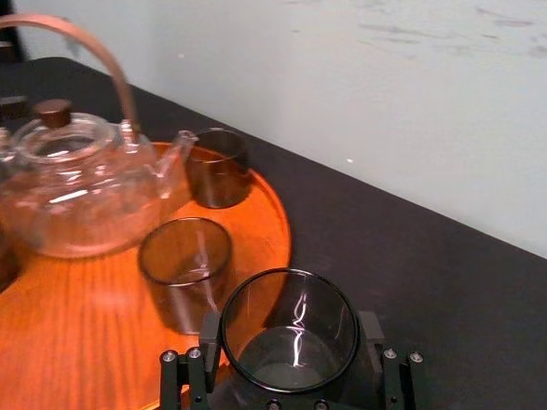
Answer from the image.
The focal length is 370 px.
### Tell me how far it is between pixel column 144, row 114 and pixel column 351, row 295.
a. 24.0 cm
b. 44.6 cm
b. 44.6 cm

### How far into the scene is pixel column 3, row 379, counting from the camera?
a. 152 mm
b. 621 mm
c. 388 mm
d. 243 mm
d. 243 mm

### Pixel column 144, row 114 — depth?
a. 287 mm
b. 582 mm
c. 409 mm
b. 582 mm

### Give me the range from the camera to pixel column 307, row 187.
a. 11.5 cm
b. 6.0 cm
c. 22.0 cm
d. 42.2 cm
d. 42.2 cm

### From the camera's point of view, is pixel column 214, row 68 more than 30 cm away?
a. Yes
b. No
a. Yes

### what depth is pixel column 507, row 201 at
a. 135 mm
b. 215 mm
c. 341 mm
c. 341 mm

